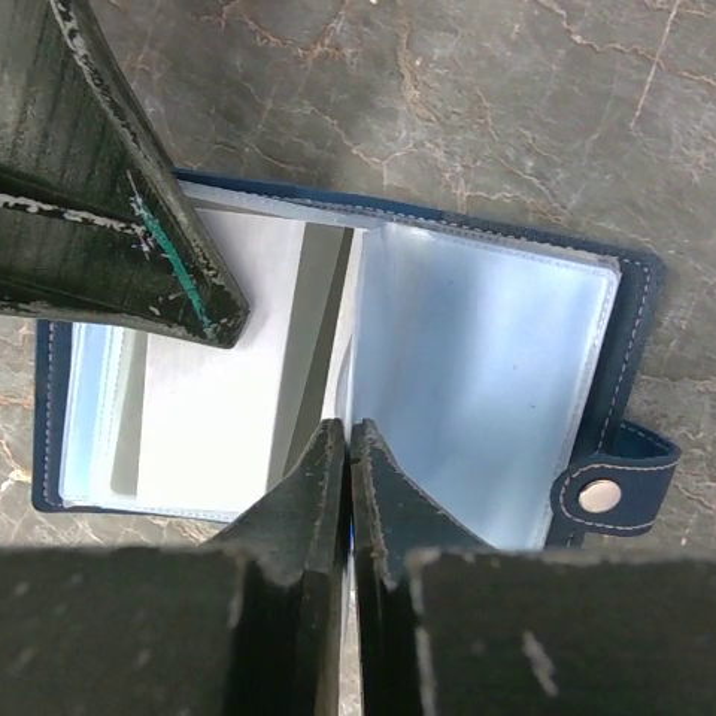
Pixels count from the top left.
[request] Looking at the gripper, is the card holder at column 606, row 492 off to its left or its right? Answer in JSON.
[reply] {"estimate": "right"}
